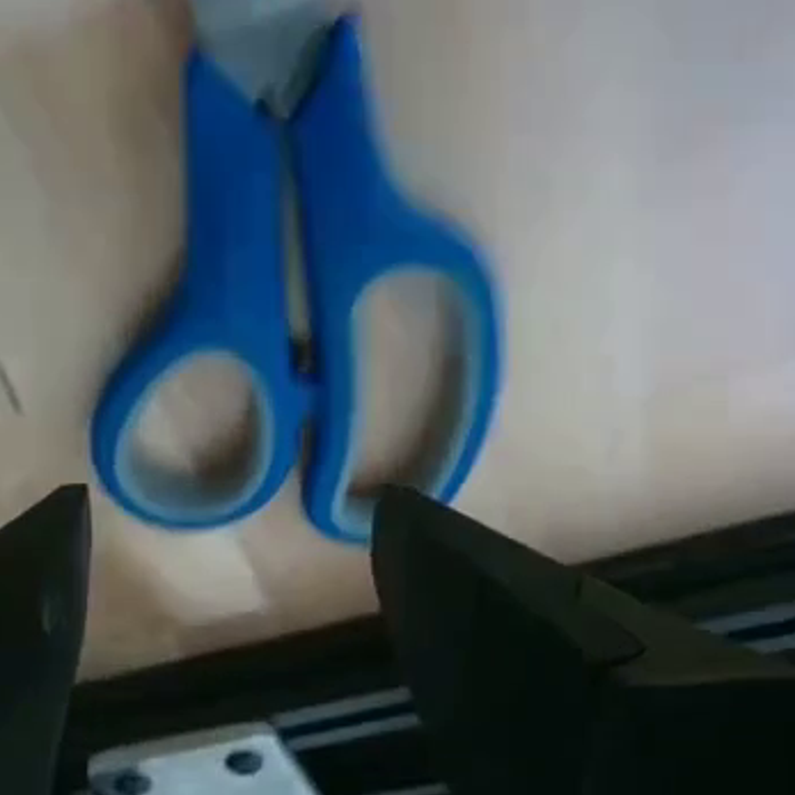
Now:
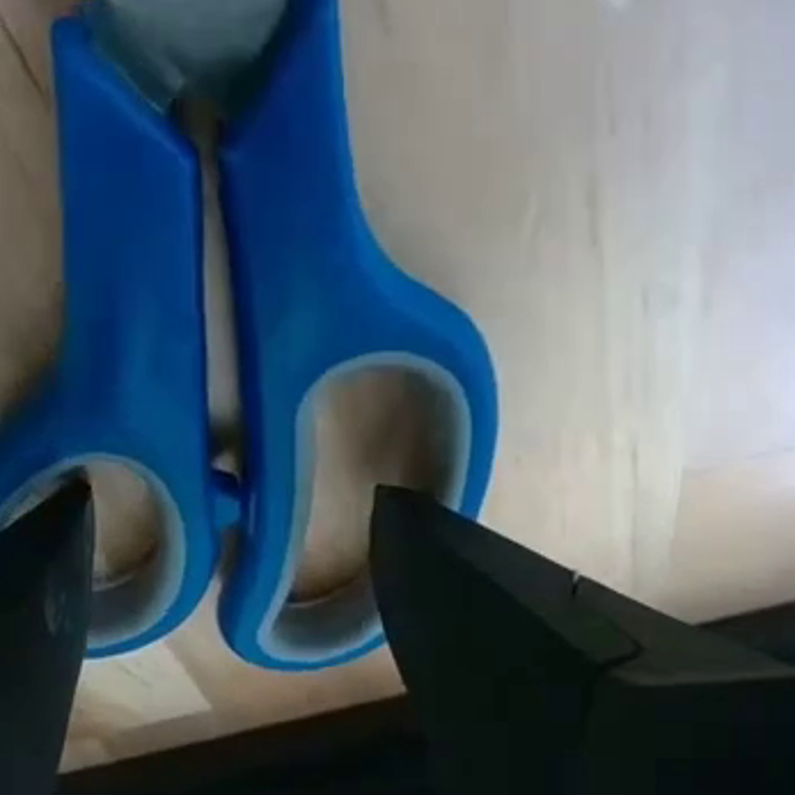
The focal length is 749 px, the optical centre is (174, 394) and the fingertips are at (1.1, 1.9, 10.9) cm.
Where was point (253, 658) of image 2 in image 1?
[330, 532]
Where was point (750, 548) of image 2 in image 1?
[720, 460]
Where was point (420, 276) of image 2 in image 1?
[436, 212]
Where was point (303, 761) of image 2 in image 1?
[350, 652]
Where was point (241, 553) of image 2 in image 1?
[316, 440]
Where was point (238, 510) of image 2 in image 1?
[312, 402]
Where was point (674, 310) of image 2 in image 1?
[624, 246]
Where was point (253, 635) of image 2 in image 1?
[327, 511]
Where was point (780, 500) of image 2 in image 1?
[738, 415]
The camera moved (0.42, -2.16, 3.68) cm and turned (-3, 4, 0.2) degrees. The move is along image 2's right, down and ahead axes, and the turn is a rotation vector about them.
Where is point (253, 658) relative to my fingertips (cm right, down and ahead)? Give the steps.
Match in image 1: (330, 532)
Lens distortion: small
Without the rotation = (330, 532) rotated by (3, -4, -0.2) degrees = (275, 490)
Shift in y = 490 - 658 = -168 px
Pixels from centre = 490 - 394 = 96 px
Depth = (focal length · move down - pixels from centre · move ahead) / shift = (749 · (-2.16) - 96 · 3.68) / (-168) = (-1617.84 - 353.28) / (-168) = -1971.12 / (-168) = 11.7 cm
Right of the camera = (x - centre x) · depth / focal length = (253 - 174) · 11.7 / 749 = 1.2 cm
Down from the camera = (y - centre y) · depth / focal length = (658 - 394) · 11.7 / 749 = 4.1 cm
From the fingertips = (right, down, depth) - fingertips = (1.2, 4.1, 11.7) - (1.1, 1.9, 10.9) = (0.1, 2.2, 0.8) cm
Would closing now pinch that exact spot? no
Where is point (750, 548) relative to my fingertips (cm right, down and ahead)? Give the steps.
Match in image 1: (720, 460)
Lens distortion: small
Without the rotation = (720, 460) rotated by (3, -4, -0.2) degrees = (642, 417)
Shift in y = 417 - 548 = -131 px
Pixels from centre = 417 - 394 = 23 px
Depth = (focal length · move down - pixels from centre · move ahead) / shift = (749 · (-2.16) - 23 · 3.68) / (-131) = (-1617.84 - 84.64) / (-131) = -1702.48 / (-131) = 13.0 cm
Right of the camera ≈ 10.2 cm
Down from the camera ≈ 2.7 cm
From the fingertips = (right, down, depth) - fingertips = (10.2, 2.7, 13.0) - (1.1, 1.9, 10.9) = (9.1, 0.8, 2.1) cm
Would closing now pinch that exact spot? no
